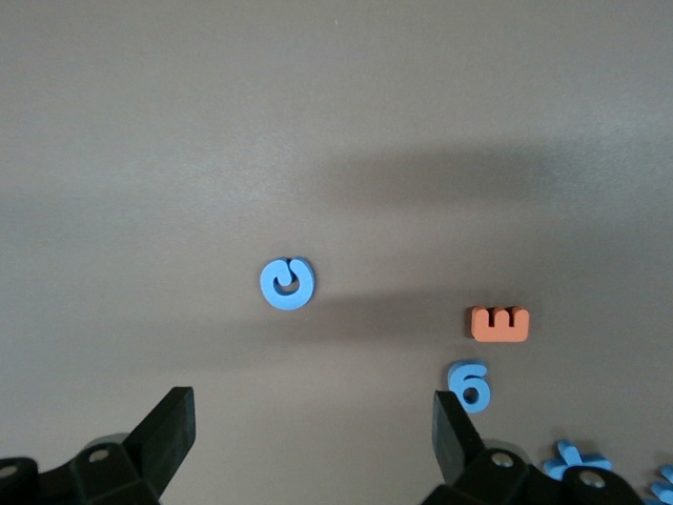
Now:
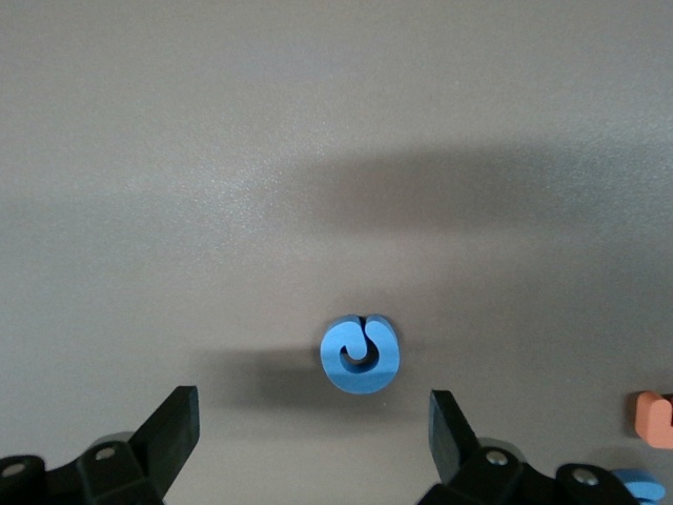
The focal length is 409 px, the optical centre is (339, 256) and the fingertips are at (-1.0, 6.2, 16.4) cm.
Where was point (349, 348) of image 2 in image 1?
[279, 278]
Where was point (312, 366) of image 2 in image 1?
[255, 292]
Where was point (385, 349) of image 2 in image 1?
[303, 279]
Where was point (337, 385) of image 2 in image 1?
[271, 303]
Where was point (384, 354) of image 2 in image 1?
[303, 282]
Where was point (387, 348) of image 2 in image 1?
[304, 278]
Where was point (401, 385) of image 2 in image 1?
[316, 305]
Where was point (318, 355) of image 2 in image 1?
[258, 283]
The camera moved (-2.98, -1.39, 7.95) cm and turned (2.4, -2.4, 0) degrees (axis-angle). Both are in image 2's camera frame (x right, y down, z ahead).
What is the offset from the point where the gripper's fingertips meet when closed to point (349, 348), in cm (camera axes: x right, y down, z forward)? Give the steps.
Same point in image 1: (279, 278)
Lens distortion: small
Without the rotation = (279, 278) rotated by (-2.4, 2.4, 0) degrees = (296, 295)
Parallax in x = 296 - 349 = -53 px
Pixels from centre = 296 - 339 = -43 px
Depth = (focal length × move right - pixels from centre × move ahead) / parallax = (409 × (-2.98) - (-43) × 7.95) / (-53) = (-1218.82 - (-341.85)) / (-53) = -876.97 / (-53) = 16.5 cm
Right of the camera = (x - centre x) × depth / focal length = (349 - 339) × 16.5 / 409 = 0.4 cm
Down from the camera = (y - centre y) × depth / focal length = (348 - 256) × 16.5 / 409 = 3.7 cm
Offset = (right, down, depth) - fingertips = (0.4, 3.7, 16.5) - (-1.0, 6.2, 16.4) = (1.4, -2.5, 0.1) cm
Would closing now pinch that exact spot? no
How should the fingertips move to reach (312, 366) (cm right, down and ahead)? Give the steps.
Same point in image 1: (255, 292)
Lens distortion: small
Without the rotation = (255, 292) rotated by (-2.4, 2.4, 0) degrees = (272, 309)
Parallax in y = 309 - 366 = -57 px
Pixels from centre = 309 - 256 = 53 px
Depth = (focal length × move down - pixels from centre × move ahead) / parallax = (409 × (-1.39) - 53 × 7.95) / (-57) = (-568.51 - 421.35) / (-57) = -989.86 / (-57) = 17.4 cm
Right of the camera = (x - centre x) × depth / focal length = (312 - 339) × 17.4 / 409 = -1.1 cm
Down from the camera = (y - centre y) × depth / focal length = (366 - 256) × 17.4 / 409 = 4.7 cm
Offset = (right, down, depth) - fingertips = (-1.1, 4.7, 17.4) - (-1.0, 6.2, 16.4) = (-0.1, -1.5, 1.0) cm
Would closing now pinch that exact spot? maybe
